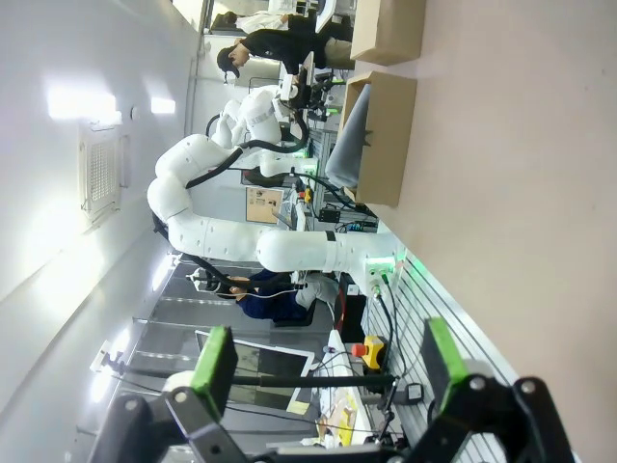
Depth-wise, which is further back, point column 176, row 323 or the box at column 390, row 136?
point column 176, row 323
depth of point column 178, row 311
~408.4 centimetres
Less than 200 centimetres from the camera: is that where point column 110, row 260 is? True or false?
false
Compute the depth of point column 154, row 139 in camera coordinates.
~382.0 centimetres
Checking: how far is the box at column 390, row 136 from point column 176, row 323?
~390.3 centimetres
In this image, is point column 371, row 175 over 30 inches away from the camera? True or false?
false
